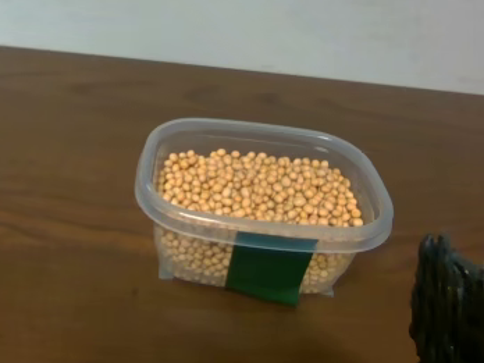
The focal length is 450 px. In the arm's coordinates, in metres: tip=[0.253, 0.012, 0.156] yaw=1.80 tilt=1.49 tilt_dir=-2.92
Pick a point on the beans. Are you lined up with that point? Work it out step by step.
Beans: pixel (260, 187)
Going straight down, the gripper lands: below the image
Error right in the image ~ 0.062 m
Error up in the image ~ 0.187 m
Image right, in the arm's axes = (cos(yaw), sin(yaw)) = (cos(1.80), sin(1.80)) = (-0.227, 0.974)
Image up, in the arm's axes = (-sin(yaw), cos(yaw)) = (-0.974, -0.227)
Move = error right * image right + error up * image up = 0.062 * (-0.227, 0.974) + 0.187 * (-0.974, -0.227) = (-0.196, 0.018) m
Target = tip + move = (0.253, 0.012) + (-0.196, 0.018) = (0.057, 0.030) m
Length of the move = sqrt((-0.196)**2 + 0.018**2) = 0.197 m
Lined up (within 0.02 m)? 0.197 >= 0.02, so no
